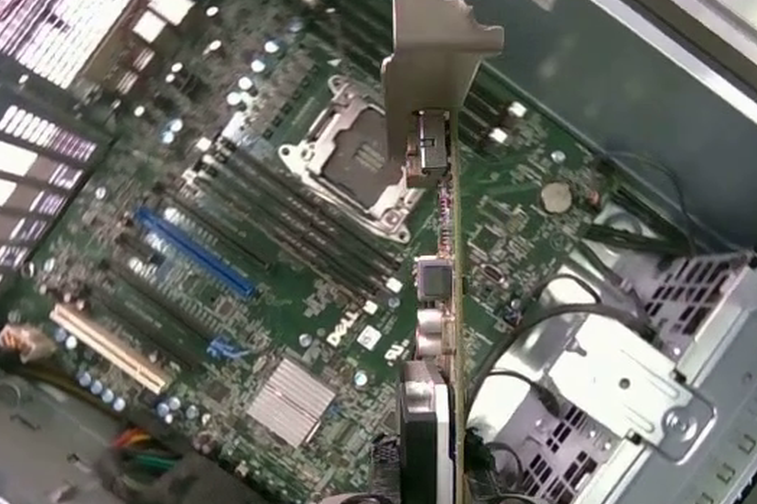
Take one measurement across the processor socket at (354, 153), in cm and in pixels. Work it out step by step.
Actual size ≈ 8.3 cm
Endpoints: (314, 124), (418, 200)
Apparent size = √((418 - 314)² + (200 - 124)²) = 129 px
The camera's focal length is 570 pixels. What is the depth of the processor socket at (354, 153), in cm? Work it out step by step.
Distance from the camera = focal length × actual size / apparent size = 570 × 8.3 / 129 = 36.7 cm
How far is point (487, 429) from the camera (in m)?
0.387
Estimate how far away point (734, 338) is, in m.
0.295
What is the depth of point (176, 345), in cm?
37.2
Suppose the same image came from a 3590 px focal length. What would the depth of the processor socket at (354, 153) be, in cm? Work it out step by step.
Distance from the camera = focal length × actual size / apparent size = 3590 × 8.3 / 129 = 231.0 cm
